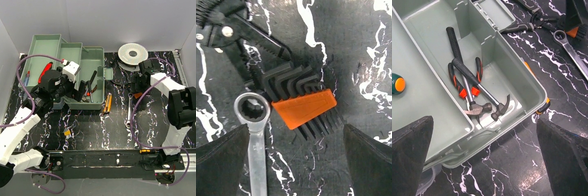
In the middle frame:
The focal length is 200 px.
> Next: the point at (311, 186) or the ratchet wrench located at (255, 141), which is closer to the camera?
ratchet wrench located at (255, 141)
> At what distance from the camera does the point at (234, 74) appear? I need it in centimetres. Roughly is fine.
17
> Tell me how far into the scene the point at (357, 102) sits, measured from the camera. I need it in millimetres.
168
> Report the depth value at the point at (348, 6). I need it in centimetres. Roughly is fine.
14
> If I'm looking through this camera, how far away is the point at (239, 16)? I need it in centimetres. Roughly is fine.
14
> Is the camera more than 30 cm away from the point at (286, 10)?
no
